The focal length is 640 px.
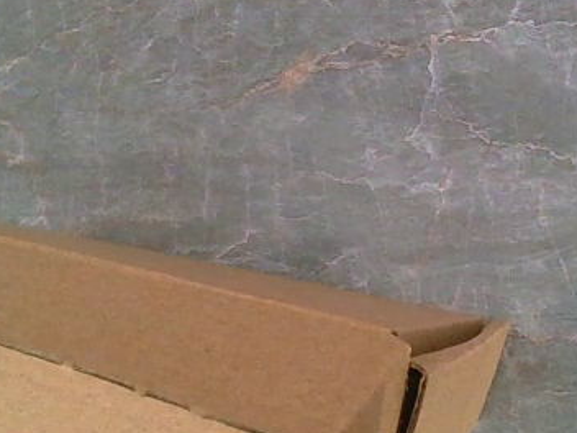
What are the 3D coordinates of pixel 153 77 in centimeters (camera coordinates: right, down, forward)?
(-6.4, -6.6, 32.0)

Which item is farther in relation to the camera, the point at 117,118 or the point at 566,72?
the point at 117,118

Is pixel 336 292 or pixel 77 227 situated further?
pixel 77 227

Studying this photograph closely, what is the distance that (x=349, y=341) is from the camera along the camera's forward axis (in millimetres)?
111

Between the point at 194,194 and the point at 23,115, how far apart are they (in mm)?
115

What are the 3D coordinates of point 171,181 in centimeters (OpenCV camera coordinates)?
(-5.4, -1.6, 30.6)

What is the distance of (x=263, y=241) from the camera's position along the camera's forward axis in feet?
0.92

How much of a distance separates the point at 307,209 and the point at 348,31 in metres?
0.08

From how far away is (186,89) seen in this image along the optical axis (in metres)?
0.31

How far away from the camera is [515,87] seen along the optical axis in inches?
9.70

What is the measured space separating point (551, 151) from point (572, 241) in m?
0.04

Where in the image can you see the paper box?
(153, 330)

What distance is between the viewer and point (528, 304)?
0.23 metres

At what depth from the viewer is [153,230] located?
1.007 feet

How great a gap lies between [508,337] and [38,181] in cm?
24.3

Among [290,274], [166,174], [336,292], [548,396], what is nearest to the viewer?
[548,396]

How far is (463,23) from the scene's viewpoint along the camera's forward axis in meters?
0.26

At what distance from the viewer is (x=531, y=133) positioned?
0.24m
